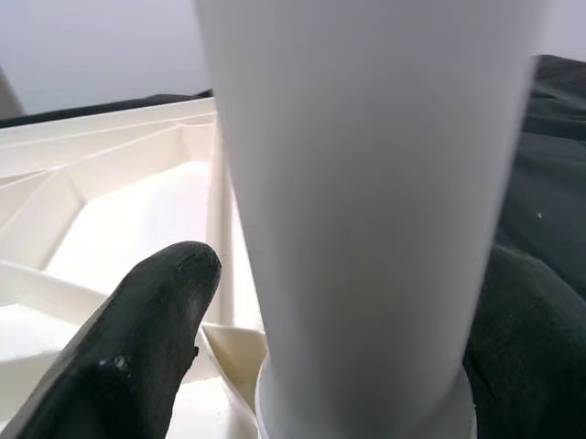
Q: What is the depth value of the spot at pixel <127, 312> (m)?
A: Approximately 0.063 m.
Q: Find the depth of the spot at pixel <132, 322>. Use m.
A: Its depth is about 0.061 m.
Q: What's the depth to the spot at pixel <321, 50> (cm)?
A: Its depth is about 3.9 cm.
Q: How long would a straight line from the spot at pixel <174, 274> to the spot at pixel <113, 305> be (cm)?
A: My estimate is 1.3 cm.
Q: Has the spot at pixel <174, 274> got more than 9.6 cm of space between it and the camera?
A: nope
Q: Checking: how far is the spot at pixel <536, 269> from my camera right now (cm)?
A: 6.4 cm.
